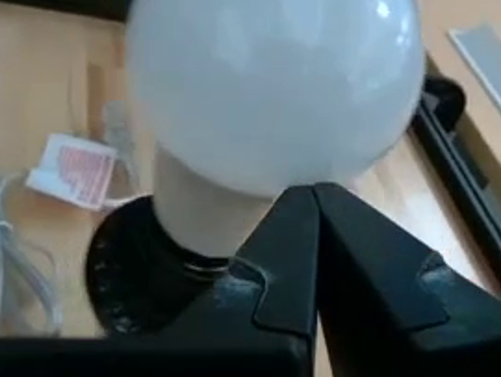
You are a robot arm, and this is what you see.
- Ignore everything else; how wide is the small tag?
(A) 1.0 in (B) 1.9 in
- (B)
- Which is the far one, the small tag or the bulb at (279, 54)?
(A) the bulb (B) the small tag
- (B)
- Estimate the distance that separates the small tag at (73, 173) and the bulb at (279, 54).
(A) 13.9 in (B) 8.6 in (C) 36.4 in (D) 22.5 in
- (A)
